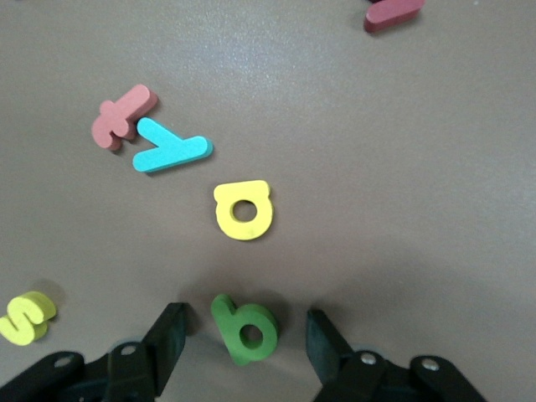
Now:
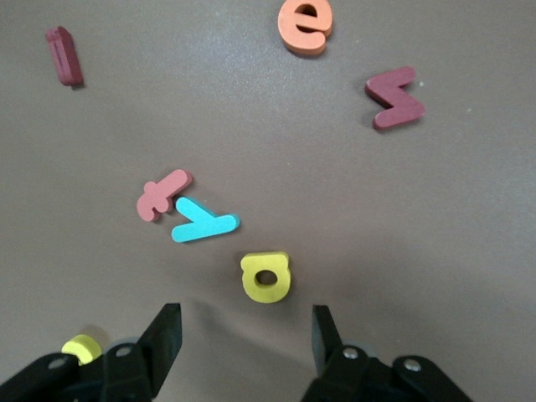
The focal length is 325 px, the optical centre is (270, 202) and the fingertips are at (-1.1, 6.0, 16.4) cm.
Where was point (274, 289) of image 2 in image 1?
[253, 223]
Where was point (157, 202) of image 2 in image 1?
[115, 124]
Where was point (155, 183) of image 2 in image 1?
[113, 102]
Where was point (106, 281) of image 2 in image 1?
[60, 226]
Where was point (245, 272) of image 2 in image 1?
[219, 203]
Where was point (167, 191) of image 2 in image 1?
[127, 111]
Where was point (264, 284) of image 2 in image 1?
[242, 219]
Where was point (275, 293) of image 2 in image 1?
[255, 228]
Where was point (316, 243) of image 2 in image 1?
[302, 169]
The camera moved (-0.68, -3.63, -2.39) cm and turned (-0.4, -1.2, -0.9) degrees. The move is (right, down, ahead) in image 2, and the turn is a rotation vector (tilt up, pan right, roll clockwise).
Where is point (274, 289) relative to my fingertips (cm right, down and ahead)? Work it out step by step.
Same point in image 1: (253, 223)
Lens distortion: small
Corrected for the turn = (253, 223) rotated by (0.4, 1.2, 0.9) degrees = (260, 220)
Parallax in y = 220 - 289 = -69 px
Pixels from centre = 220 - 202 = 18 px
Depth = (focal length * move down - pixels from centre * move ahead) / parallax = (325 * (-3.63) - 18 * (-2.39)) / (-69) = (-1179.75 - (-43.02)) / (-69) = -1136.73 / (-69) = 16.5 cm
Right of the camera = (x - centre x) * depth / focal length = (274 - 270) * 16.5 / 325 = 0.2 cm
Down from the camera = (y - centre y) * depth / focal length = (289 - 202) * 16.5 / 325 = 4.4 cm
Offset = (right, down, depth) - fingertips = (0.2, 4.4, 16.5) - (-1.1, 6.0, 16.4) = (1.3, -1.6, 0.1) cm
Would the fingertips close on that exact spot? maybe
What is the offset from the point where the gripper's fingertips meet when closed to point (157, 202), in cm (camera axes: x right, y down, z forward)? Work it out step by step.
Same point in image 1: (115, 124)
Lens distortion: small
Corrected for the turn = (115, 124) rotated by (0.4, 1.2, 0.9) degrees = (124, 120)
Parallax in y = 120 - 202 = -82 px
Pixels from centre = 120 - 202 = -82 px
Depth = (focal length * move down - pixels from centre * move ahead) / parallax = (325 * (-3.63) - (-82) * (-2.39)) / (-82) = (-1179.75 - 195.98) / (-82) = -1375.73 / (-82) = 16.8 cm
Right of the camera = (x - centre x) * depth / focal length = (157 - 270) * 16.8 / 325 = -5.8 cm
Down from the camera = (y - centre y) * depth / focal length = (202 - 202) * 16.8 / 325 = 0.0 cm
Offset = (right, down, depth) - fingertips = (-5.8, 0.0, 16.8) - (-1.1, 6.0, 16.4) = (-4.7, -6.0, 0.4) cm
Would the fingertips close on that exact spot? no
